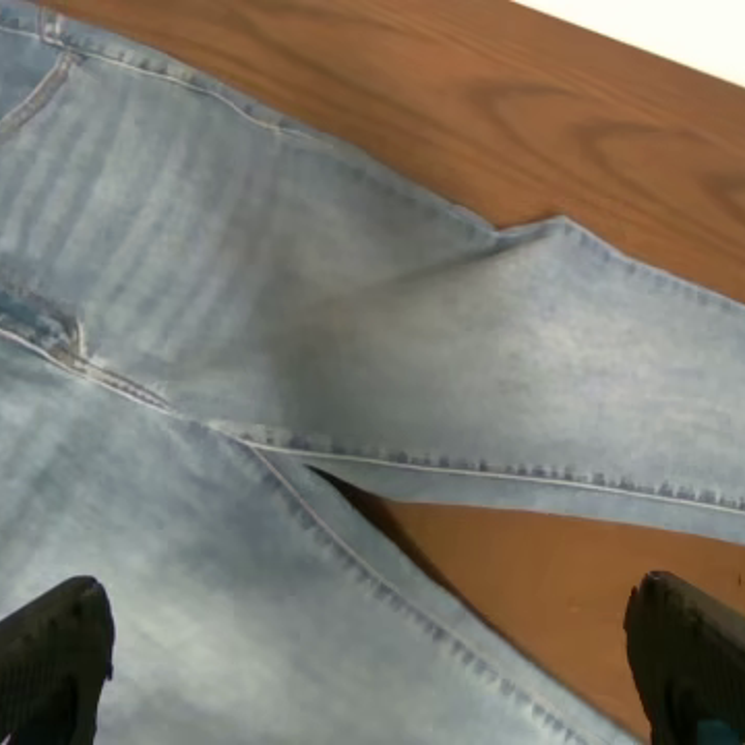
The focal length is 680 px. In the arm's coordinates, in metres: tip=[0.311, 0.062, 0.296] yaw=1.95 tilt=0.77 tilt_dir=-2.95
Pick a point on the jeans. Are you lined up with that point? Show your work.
Jeans: pixel (118, 247)
Going straight down, the gripper lands at: (273, 585)
Offset right in the image ≈ -0.107 m
Offset up in the image ≈ 0.203 m
Image right, in the arm's axes = (cos(yaw), sin(yaw)) = (cos(1.95), sin(1.95)) = (-0.370, 0.929)
Image up, in the arm's axes = (-sin(yaw), cos(yaw)) = (-0.929, -0.370)
Move = offset right × image right + offset up × image up = -0.107 × (-0.370, 0.929) + 0.203 × (-0.929, -0.370) = (-0.149, -0.175) m
Goal = tip + move = (0.311, 0.062) + (-0.149, -0.175) = (0.162, -0.113) m
Distance to move = √((-0.149)² + (-0.175)²) = 0.230 m
Lined up (within 0.02 m)? 0.230 ≥ 0.02, so no
